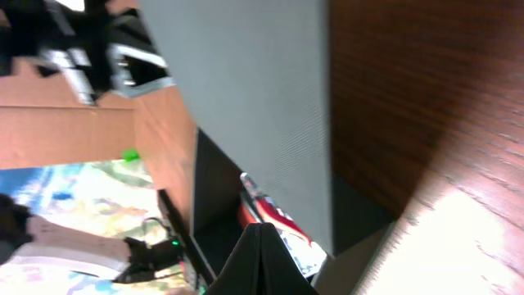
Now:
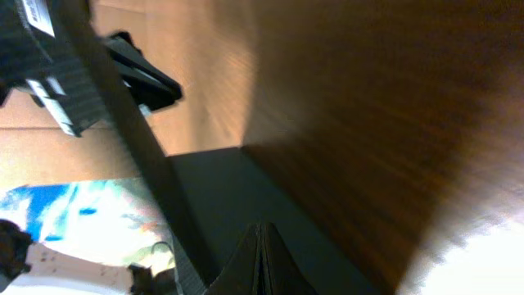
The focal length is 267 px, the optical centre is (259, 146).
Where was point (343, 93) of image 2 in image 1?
[358, 58]
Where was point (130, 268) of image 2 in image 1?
[126, 241]
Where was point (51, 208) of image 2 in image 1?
[23, 191]
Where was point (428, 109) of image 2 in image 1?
[423, 65]
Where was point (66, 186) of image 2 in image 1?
[39, 169]
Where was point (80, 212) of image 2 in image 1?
[55, 196]
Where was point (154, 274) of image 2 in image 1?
[148, 247]
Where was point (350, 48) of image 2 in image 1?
[366, 24]
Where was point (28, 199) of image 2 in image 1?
out of view
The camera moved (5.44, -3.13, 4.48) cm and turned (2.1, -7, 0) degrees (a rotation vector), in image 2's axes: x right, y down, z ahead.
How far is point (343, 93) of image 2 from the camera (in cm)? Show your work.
Same point in image 1: (358, 58)
Lens distortion: small
With the camera's turn undone = (358, 58) rotated by (-2.1, 7, 0) degrees = (396, 64)
Shift in x = 396 − 343 = 53 px
Pixels from centre = 396 − 259 = 137 px
Depth = (focal length × move right − pixels from centre × move ahead) / shift = (267 × 5.44 − 137 × 4.48) / 53 = (1452.48 − 613.76) / 53 = 838.72 / 53 = 15.8 cm
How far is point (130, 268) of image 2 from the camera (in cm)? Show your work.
Same point in image 1: (126, 241)
Lens distortion: small
With the camera's turn undone = (126, 241) rotated by (-2.1, 7, 0) degrees = (163, 247)
Shift in x = 163 − 130 = 33 px
Pixels from centre = 163 − 259 = -96 px
Depth = (focal length × move right − pixels from centre × move ahead) / shift = (267 × 5.44 − (-96) × 4.48) / 33 = (1452.48 − (-430.08)) / 33 = 1882.56 / 33 = 57.0 cm
